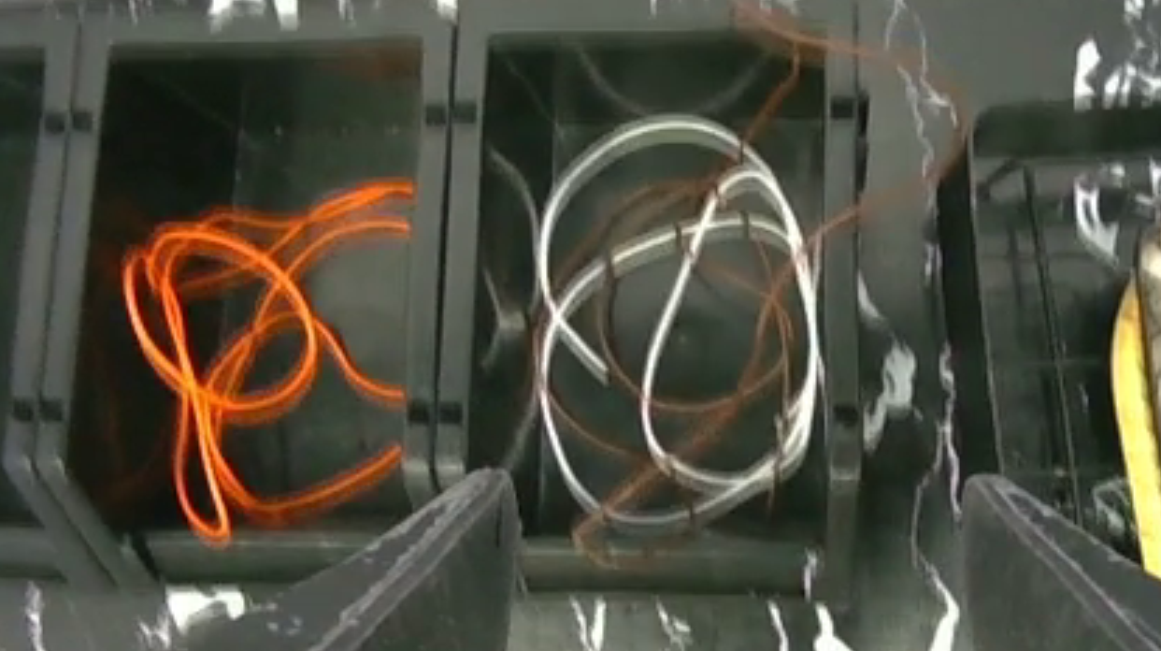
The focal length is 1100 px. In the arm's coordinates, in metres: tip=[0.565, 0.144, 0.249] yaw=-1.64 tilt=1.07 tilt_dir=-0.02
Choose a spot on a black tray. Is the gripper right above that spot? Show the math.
Black tray: at (180, 94)
Going straight down, the gripper lands at: (797, 545)
Error right in the image ≈ -0.208 m
Error up in the image ≈ 0.153 m
Image right, in the arm's axes = (cos(yaw), sin(yaw)) = (cos(-1.64), sin(-1.64)) = (-0.069, -0.998)
Image up, in the arm's axes = (-sin(yaw), cos(yaw)) = (0.998, -0.069)
Move = error right * image right + error up * image up = -0.208 * (-0.069, -0.998) + 0.153 * (0.998, -0.069) = (0.167, 0.197) m
Target = tip + move = (0.565, 0.144) + (0.167, 0.197) = (0.732, 0.341) m
Distance to move = sqrt(0.167^2 + 0.197^2) = 0.258 m
Lined up (within 0.02 m)? 0.258 >= 0.02, so no
